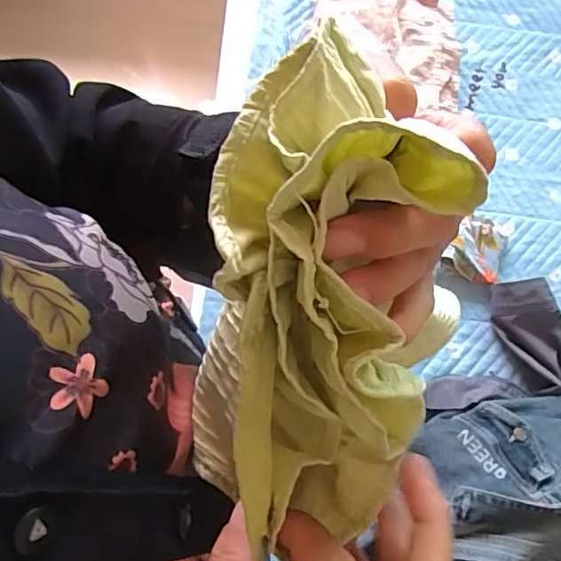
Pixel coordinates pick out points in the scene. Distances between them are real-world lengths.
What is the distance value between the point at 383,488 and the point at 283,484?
0.144ft

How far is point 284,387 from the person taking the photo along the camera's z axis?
221 mm

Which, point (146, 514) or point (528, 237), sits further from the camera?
point (528, 237)

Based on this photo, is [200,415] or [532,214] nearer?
[200,415]

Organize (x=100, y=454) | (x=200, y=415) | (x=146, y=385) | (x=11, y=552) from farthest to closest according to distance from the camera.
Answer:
(x=200, y=415)
(x=146, y=385)
(x=100, y=454)
(x=11, y=552)

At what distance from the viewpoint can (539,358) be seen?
840mm

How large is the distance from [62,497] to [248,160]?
130mm

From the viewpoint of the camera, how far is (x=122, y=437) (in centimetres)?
22.8

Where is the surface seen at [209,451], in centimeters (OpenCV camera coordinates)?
(-3.5, 8.5, 28.2)

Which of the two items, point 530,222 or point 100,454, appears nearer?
point 100,454

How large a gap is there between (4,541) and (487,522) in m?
0.634

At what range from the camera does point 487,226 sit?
0.909m

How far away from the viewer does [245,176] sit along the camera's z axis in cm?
18.2

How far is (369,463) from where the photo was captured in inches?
8.94

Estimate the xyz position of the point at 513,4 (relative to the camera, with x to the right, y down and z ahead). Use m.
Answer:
(0.428, -0.506, 1.049)

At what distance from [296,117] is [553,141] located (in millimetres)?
946

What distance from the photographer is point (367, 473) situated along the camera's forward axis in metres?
0.227

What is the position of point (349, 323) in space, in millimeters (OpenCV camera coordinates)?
(22, 14, 181)

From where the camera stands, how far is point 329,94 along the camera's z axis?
0.177 m

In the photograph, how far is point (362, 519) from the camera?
0.749 ft

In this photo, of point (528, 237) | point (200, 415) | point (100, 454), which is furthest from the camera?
point (528, 237)

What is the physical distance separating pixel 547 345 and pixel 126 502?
0.764 m

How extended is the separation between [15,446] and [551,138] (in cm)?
101.6
